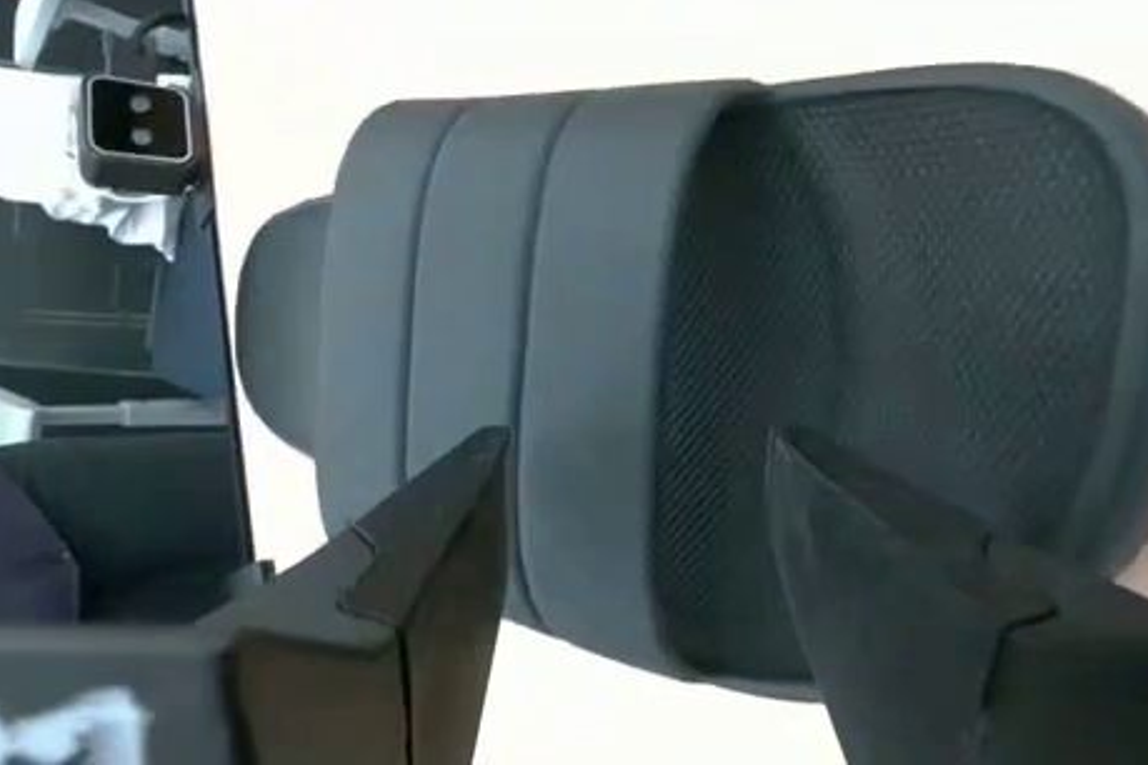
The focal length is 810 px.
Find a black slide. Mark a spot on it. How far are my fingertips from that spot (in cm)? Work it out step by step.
Where the fingertips would meet: at (636, 458), depth ≈ 10.9 cm
Black slide: at (891, 261), depth ≈ 10.4 cm
Ahead = object depth - fingertip depth = 10.4 - 10.9 = -0.5 cm
Right of the fingertips ≈ 3.3 cm
Down from the fingertips ≈ -2.6 cm
Total distance = √(ahead² + right² + down²) = √((-0.5)² + 3.3² + (-2.6)²) = 4.2 cm
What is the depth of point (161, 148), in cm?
36.6
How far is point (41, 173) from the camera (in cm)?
112.8
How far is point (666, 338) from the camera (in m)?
0.105
